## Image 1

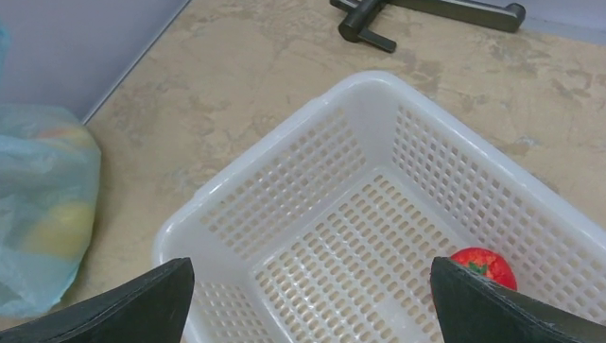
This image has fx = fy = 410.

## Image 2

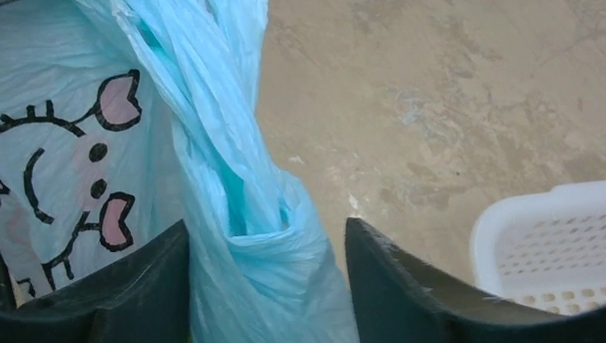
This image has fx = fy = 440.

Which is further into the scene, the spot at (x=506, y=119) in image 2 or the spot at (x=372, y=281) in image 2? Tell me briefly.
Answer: Looks like the spot at (x=506, y=119) in image 2.
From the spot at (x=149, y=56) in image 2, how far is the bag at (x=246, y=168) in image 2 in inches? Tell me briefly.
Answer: It's about 1.7 inches.
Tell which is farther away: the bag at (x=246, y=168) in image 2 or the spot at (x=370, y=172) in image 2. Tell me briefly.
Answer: The spot at (x=370, y=172) in image 2, it's more distant.
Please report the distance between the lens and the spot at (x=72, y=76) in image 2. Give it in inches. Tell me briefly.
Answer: That's 5.0 inches.
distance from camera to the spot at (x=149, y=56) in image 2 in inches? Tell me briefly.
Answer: 4.8 inches or so.
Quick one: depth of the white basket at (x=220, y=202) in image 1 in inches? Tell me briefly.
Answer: Roughly 14.3 inches.
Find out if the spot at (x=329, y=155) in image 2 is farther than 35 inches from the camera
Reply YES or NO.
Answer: NO
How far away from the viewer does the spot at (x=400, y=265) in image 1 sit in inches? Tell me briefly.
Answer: 14.9 inches.
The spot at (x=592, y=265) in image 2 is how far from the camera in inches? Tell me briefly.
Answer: It's 13.1 inches away.
